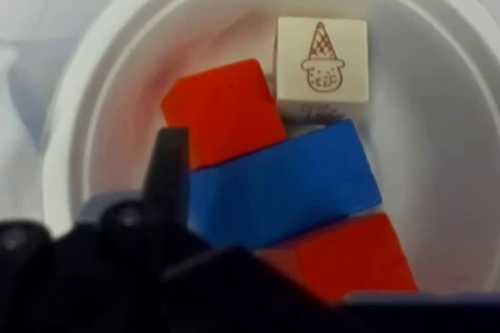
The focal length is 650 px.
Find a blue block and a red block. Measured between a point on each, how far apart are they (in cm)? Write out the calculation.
Blue block: at (288, 186), depth ~ 21.1 cm
Red block: at (226, 111), depth ~ 21.6 cm
Gap across the image ~ 3.1 cm
Depth gap = 21.6 - 21.1 = 0.5 cm
Distance = sqrt(gap across the image**2 + depth gap**2) = sqrt(3.1**2 + 0.5**2) = 3.1 cm
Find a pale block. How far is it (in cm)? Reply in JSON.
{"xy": [324, 68], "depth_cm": 22.2}
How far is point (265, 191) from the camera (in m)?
0.21
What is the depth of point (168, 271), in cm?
9.5
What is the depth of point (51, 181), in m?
0.19
